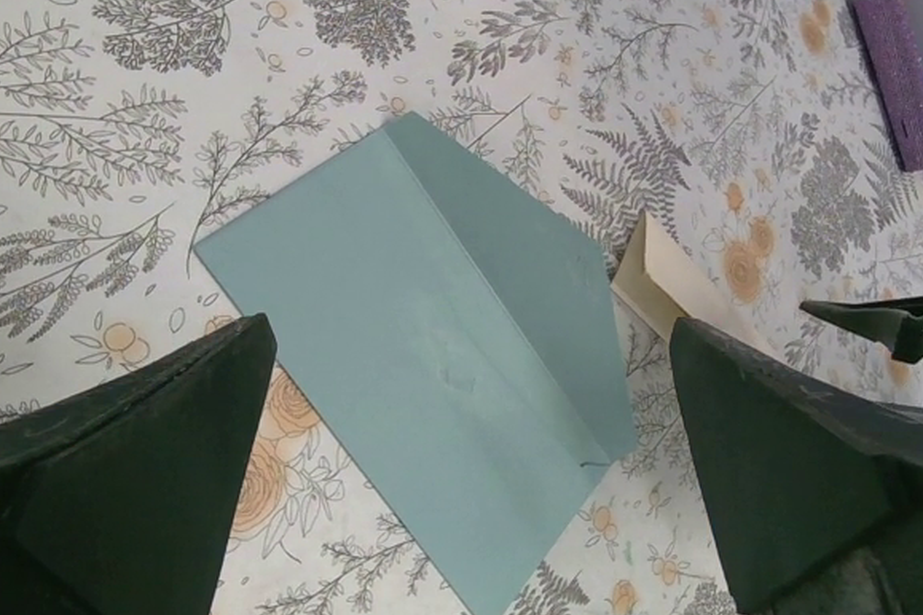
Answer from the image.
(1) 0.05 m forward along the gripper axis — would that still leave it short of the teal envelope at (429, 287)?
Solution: yep
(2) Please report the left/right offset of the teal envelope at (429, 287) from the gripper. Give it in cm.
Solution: left 2 cm
